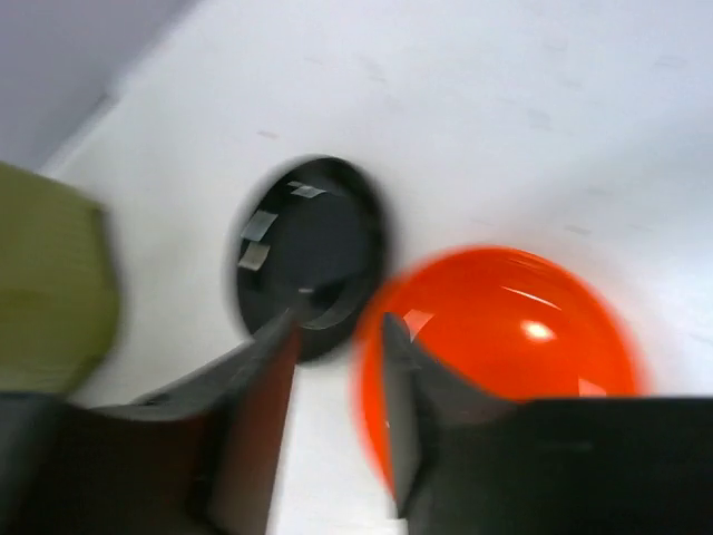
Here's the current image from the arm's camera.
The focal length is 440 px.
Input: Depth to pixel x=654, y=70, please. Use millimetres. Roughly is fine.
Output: 213
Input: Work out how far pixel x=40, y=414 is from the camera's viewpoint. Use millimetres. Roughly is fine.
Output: 34
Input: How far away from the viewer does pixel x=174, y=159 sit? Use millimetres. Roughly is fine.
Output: 458
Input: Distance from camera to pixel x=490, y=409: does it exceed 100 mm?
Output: nope
